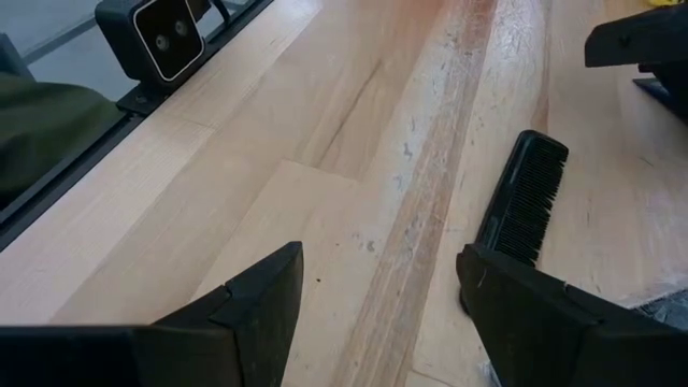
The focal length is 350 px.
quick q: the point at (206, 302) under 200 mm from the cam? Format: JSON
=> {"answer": true}
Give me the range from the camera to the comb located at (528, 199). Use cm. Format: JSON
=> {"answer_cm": 18}
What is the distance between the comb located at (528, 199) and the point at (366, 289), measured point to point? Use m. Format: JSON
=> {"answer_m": 0.10}
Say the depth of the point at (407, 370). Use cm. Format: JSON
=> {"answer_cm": 14}
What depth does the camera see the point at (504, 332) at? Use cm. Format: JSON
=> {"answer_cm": 8}
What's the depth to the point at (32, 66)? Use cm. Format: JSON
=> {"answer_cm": 145}
